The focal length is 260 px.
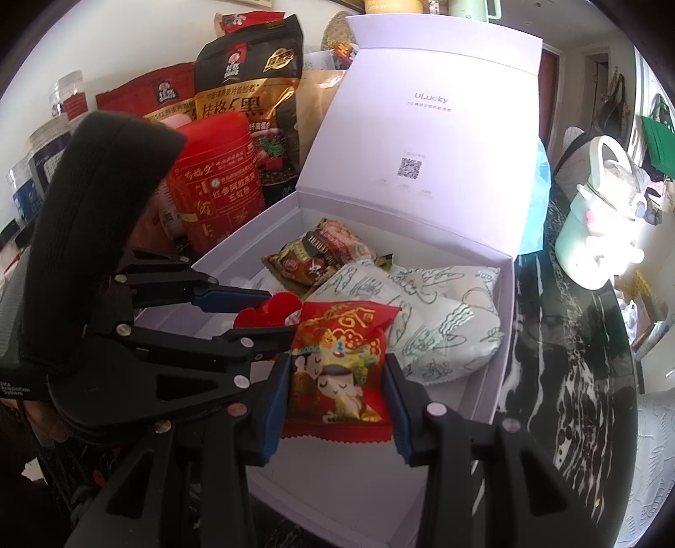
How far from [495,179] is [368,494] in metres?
0.253

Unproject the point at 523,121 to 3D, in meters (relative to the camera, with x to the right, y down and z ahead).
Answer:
(0.178, -0.161, 0.154)

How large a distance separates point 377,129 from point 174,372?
256mm

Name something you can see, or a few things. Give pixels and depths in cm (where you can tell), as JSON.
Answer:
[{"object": "mint plush mug", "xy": [599, 228]}, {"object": "red cartoon candy packet", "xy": [337, 367], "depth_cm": 10.2}, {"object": "red canister", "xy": [215, 181], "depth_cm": 20.6}, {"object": "dark marble table", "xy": [569, 358]}, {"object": "box lid", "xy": [422, 125], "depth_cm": 19.9}, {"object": "green-brown snack packet", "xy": [321, 253], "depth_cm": 20.3}]

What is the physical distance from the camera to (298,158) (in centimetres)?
28.3

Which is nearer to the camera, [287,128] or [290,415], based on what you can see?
[290,415]

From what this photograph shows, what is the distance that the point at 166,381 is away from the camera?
0.077 meters

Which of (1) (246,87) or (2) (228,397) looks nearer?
(2) (228,397)

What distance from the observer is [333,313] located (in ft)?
0.407

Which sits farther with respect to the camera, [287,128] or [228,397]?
[287,128]

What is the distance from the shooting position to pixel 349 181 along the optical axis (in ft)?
0.761

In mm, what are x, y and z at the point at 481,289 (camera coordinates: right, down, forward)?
(95, -1, 149)

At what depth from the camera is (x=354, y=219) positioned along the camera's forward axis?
244 mm

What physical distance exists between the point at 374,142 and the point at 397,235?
0.313 feet

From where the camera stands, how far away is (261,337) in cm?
13.8

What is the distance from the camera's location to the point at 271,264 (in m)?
0.202

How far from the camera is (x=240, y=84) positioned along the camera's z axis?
0.228 meters

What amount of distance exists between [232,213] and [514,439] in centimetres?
27.0
